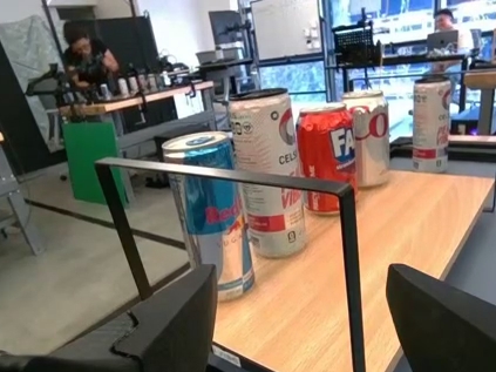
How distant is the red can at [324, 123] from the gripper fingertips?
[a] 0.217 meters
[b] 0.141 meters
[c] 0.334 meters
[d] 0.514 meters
c
